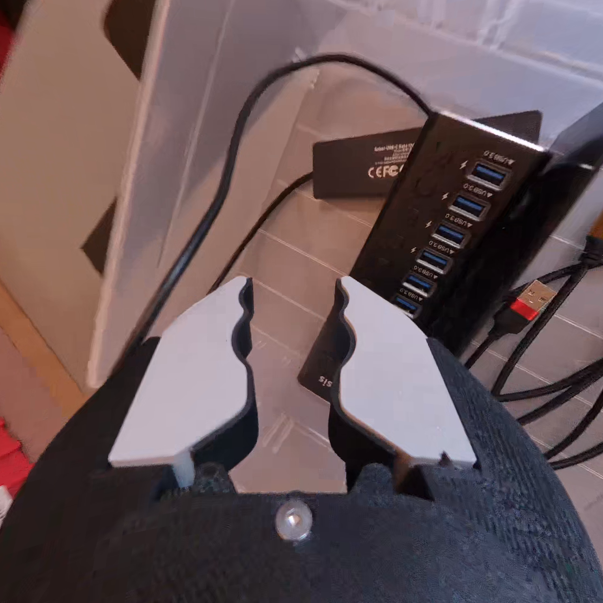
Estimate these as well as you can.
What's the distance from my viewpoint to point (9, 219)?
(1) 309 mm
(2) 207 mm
1
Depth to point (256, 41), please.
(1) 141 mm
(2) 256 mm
1
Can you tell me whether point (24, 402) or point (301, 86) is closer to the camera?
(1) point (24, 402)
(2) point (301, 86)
2
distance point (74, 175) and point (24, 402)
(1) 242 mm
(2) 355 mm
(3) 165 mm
1
